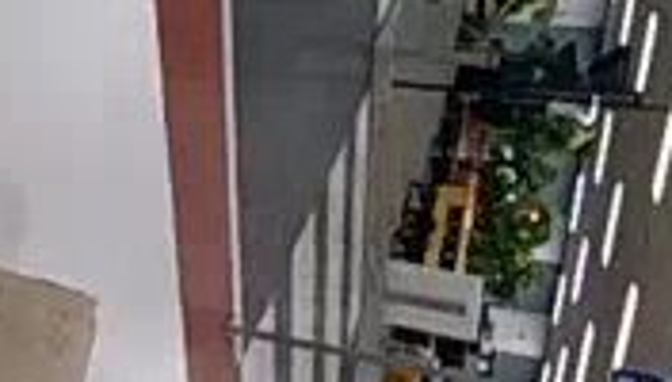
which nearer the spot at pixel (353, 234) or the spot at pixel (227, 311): spot at pixel (227, 311)
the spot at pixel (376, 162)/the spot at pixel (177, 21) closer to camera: spot at pixel (177, 21)
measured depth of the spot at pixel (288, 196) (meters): 4.4
